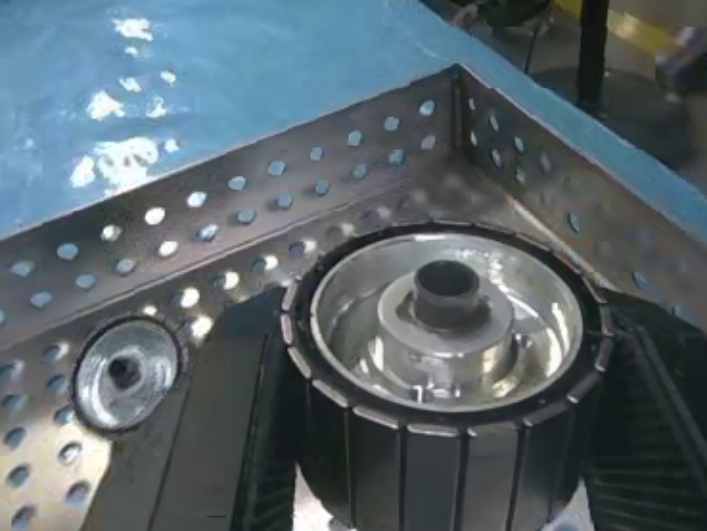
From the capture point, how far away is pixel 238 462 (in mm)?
66

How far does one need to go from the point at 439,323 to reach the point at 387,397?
0.011 m

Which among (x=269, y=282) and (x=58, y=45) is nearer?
(x=269, y=282)

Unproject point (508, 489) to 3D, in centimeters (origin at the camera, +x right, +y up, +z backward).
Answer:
(1.6, -2.3, -7.8)

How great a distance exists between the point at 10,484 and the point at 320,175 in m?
0.143

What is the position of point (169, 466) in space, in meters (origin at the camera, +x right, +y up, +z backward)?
(-0.017, -0.018, -0.068)

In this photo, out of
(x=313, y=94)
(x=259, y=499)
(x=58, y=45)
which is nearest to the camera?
(x=259, y=499)

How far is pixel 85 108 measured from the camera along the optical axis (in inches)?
14.55

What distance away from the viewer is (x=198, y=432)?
0.230 ft

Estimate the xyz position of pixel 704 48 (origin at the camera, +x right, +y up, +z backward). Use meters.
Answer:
(0.049, 0.030, -0.104)

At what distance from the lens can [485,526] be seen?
0.266 ft

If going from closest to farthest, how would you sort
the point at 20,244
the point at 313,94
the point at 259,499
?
the point at 259,499, the point at 20,244, the point at 313,94

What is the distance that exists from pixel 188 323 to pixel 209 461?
0.612 ft

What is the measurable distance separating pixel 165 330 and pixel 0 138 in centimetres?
20.5

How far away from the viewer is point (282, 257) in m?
0.264

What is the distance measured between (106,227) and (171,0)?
25.0 cm

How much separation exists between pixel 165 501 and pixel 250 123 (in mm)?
284

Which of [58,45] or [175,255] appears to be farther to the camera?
[58,45]

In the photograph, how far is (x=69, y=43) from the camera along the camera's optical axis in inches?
17.08

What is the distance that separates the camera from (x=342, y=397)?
0.078 metres

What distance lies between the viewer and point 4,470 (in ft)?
0.716

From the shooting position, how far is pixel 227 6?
43.6cm

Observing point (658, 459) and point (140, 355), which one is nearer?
point (658, 459)
